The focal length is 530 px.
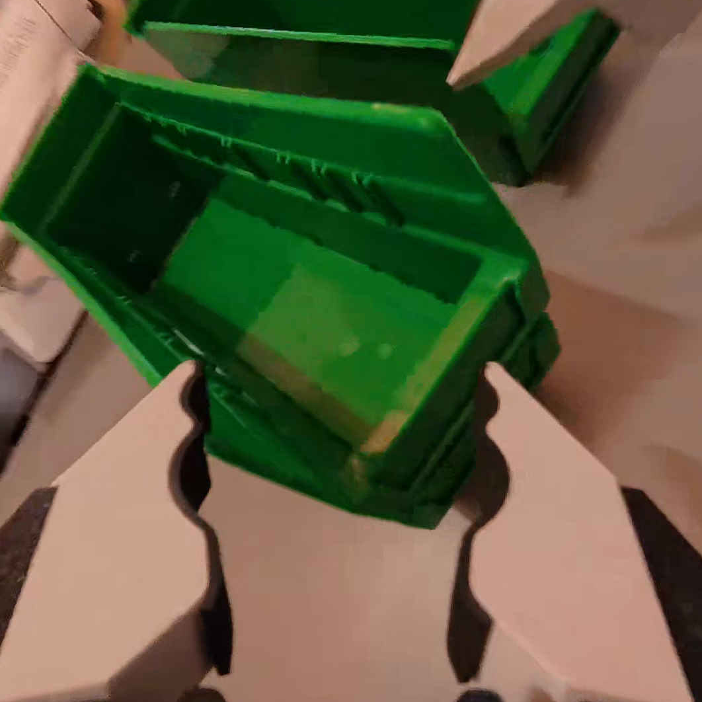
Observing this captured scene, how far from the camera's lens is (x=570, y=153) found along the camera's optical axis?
11.69 inches

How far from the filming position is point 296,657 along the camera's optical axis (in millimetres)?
257

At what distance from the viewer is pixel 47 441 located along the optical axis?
0.44 metres

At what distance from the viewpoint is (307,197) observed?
0.24m

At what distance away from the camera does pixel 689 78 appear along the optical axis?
28.0cm

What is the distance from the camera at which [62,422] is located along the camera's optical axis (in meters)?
0.44

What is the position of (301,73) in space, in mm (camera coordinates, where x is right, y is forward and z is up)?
(-27, 307, 144)

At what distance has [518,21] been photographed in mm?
164

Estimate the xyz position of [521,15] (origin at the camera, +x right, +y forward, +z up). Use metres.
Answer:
(0.047, 0.163, 0.091)

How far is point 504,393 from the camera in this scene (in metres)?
0.12

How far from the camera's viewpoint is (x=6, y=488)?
17.62 inches

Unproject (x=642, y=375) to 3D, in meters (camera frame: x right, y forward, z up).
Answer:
(0.126, 0.234, -0.014)
